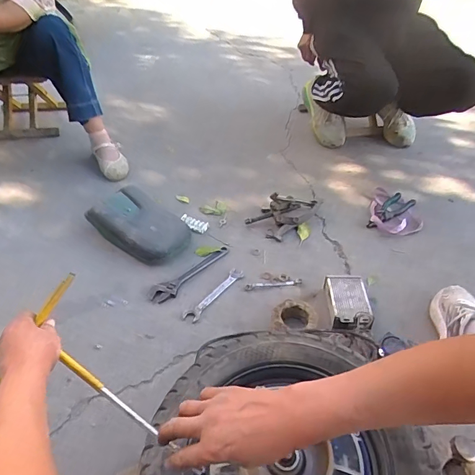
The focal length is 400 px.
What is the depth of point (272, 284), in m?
0.979
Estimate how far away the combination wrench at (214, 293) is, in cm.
96.6
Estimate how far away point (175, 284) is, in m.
1.005
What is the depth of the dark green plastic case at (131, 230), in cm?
110.5
